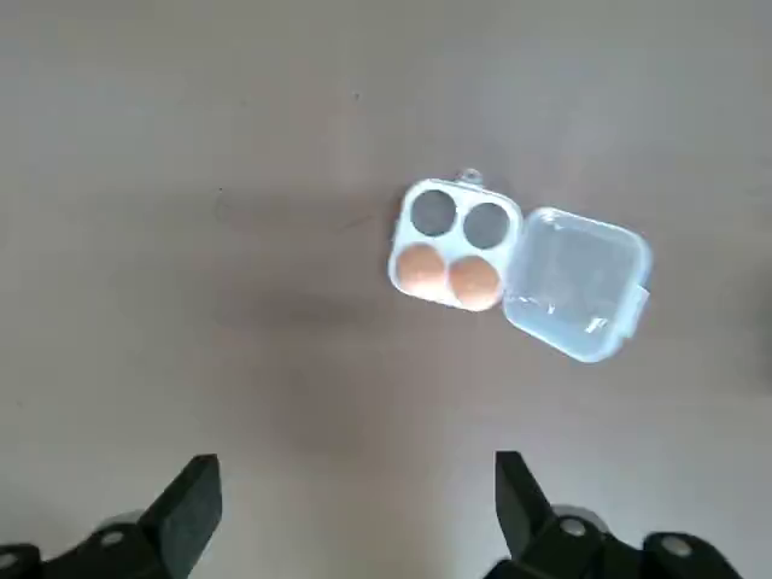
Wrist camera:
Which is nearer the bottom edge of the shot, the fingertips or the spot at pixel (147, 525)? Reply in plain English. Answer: The spot at pixel (147, 525) is nearer the bottom of the shot than the fingertips.
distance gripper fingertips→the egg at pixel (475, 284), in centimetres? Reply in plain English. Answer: Around 25.9 centimetres, I'd say.
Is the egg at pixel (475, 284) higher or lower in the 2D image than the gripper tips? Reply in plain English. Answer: The egg at pixel (475, 284) is higher in the 2D image.
